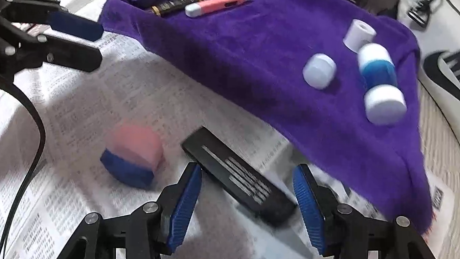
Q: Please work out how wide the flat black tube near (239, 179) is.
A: 2.1 cm
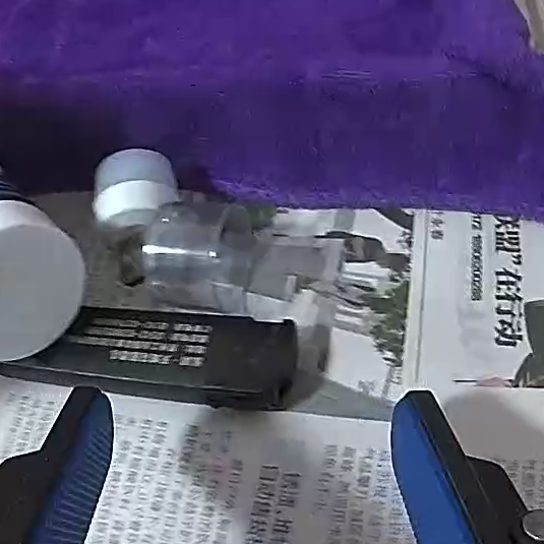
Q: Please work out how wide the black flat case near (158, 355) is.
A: 2.1 cm
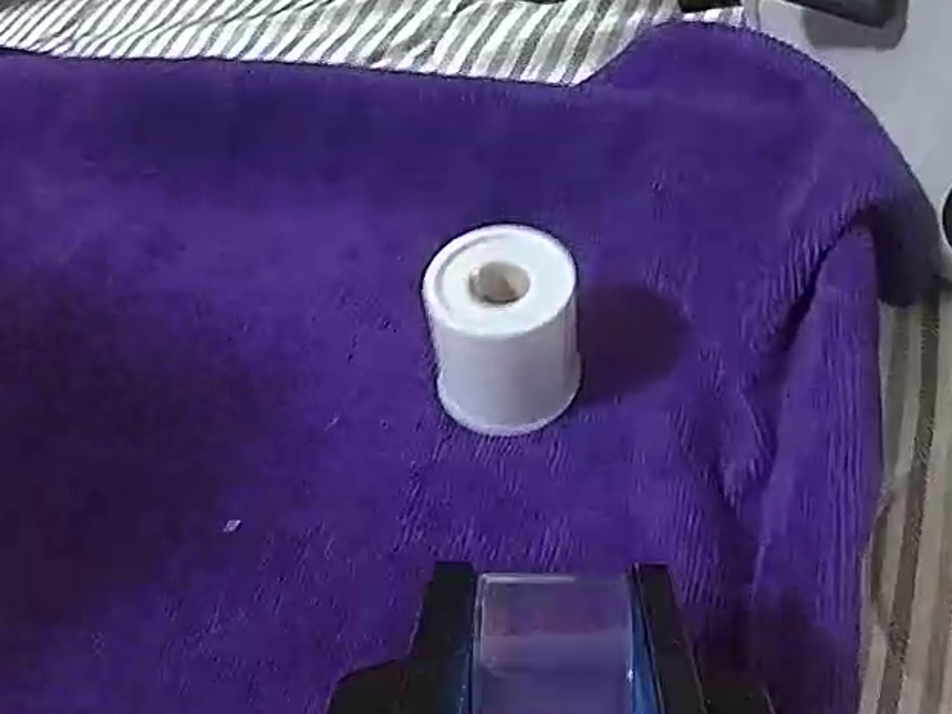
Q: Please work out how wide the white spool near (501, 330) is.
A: 2.8 cm
